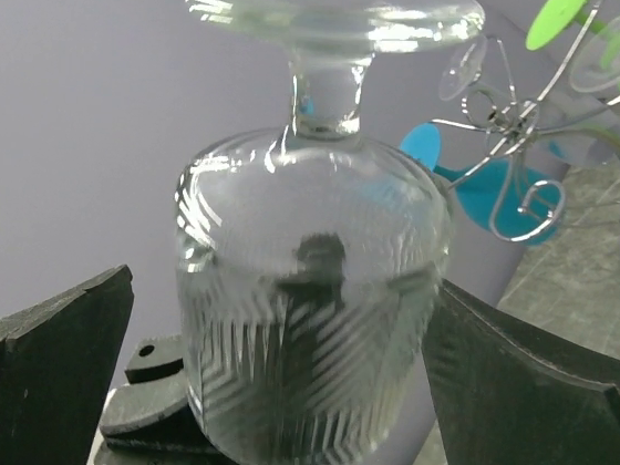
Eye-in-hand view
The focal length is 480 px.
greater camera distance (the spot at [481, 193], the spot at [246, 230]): The spot at [481, 193].
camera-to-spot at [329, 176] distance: 10 cm.
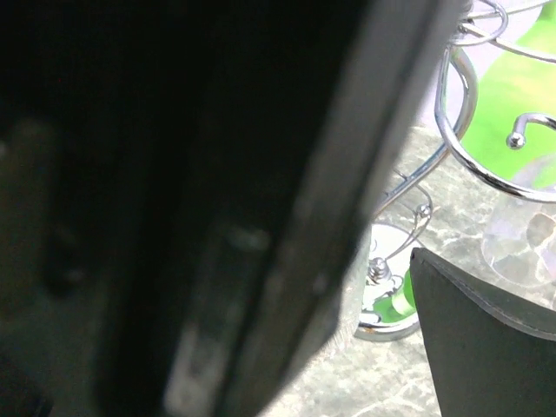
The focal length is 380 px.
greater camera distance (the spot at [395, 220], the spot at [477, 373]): The spot at [395, 220].
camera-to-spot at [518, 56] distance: 25 cm.
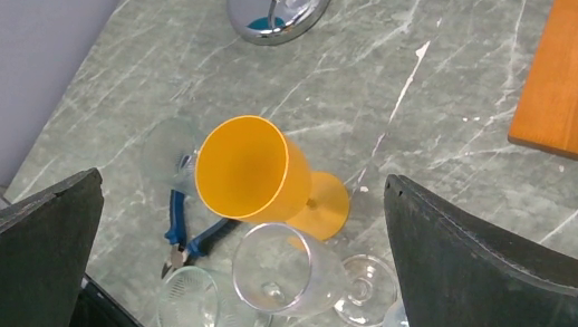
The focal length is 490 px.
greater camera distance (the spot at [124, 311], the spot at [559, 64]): The spot at [124, 311].
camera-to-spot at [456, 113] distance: 49 cm.
